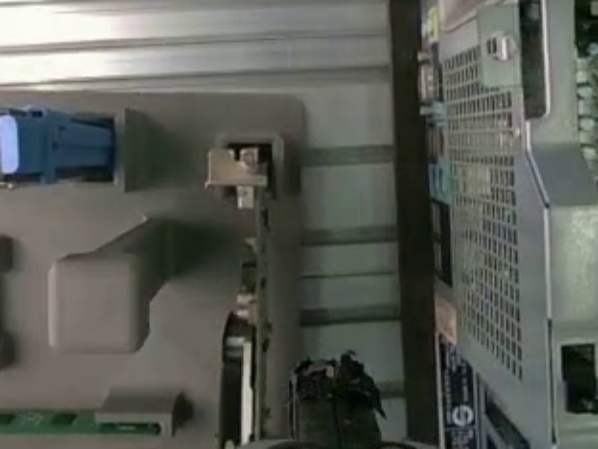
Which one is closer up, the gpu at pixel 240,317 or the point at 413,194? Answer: the gpu at pixel 240,317
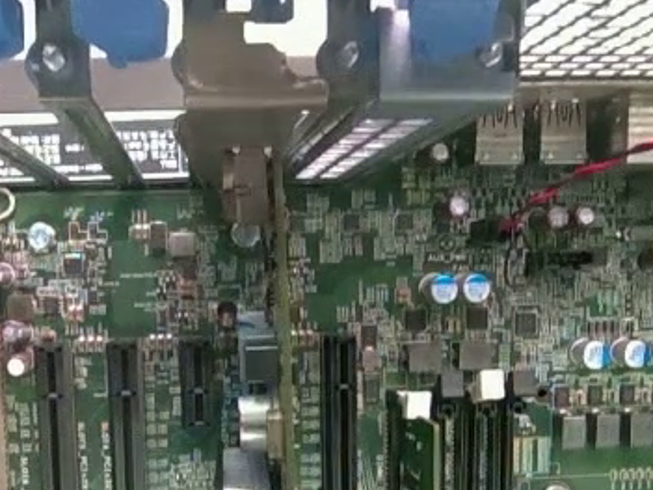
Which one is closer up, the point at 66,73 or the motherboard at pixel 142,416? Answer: the point at 66,73
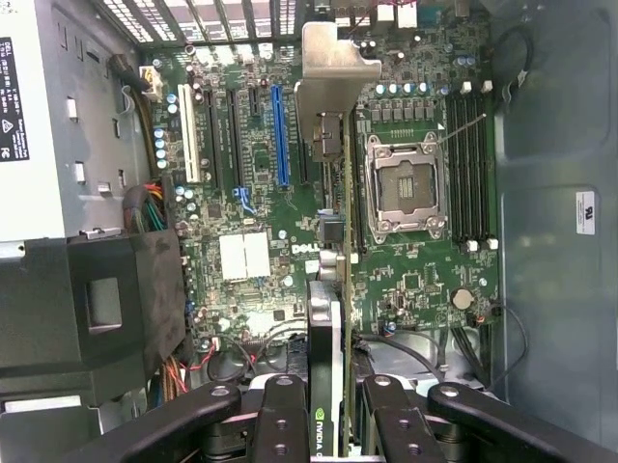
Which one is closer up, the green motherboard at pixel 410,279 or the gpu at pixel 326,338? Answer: the gpu
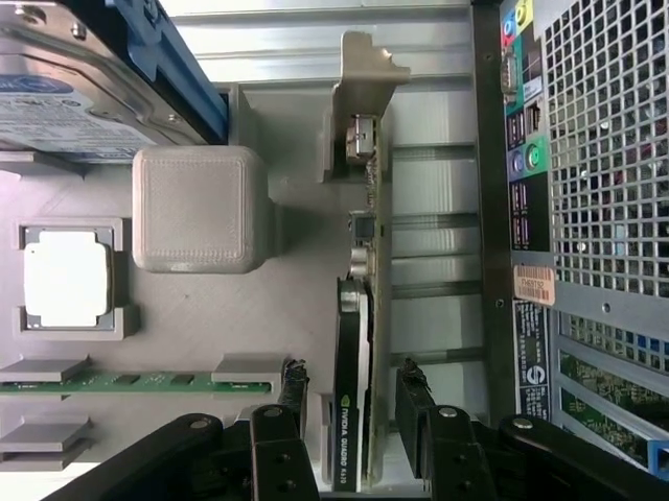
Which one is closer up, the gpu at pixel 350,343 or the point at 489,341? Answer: the gpu at pixel 350,343
